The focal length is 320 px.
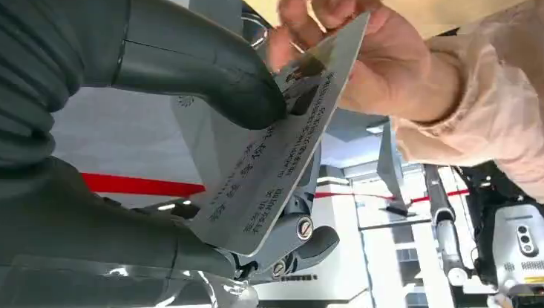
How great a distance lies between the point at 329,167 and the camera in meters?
5.622

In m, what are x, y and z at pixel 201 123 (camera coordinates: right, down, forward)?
(-0.242, -0.104, 1.101)

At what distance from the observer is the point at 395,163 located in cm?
342.3

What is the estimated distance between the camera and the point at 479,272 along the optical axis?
60.18 inches

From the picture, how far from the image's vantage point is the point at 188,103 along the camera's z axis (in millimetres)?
1148

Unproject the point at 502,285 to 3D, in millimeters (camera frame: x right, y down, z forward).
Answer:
(1040, 593, 1424)

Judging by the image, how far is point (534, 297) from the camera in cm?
142.9

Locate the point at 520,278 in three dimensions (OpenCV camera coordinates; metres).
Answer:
(1.092, 0.548, 1.388)

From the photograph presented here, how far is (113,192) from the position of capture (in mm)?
889

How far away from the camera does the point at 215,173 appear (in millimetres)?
1036

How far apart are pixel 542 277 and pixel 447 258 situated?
363mm

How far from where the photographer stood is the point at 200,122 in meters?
1.106

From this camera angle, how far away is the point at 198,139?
1.101 metres

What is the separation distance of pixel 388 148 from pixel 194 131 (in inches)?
111.92
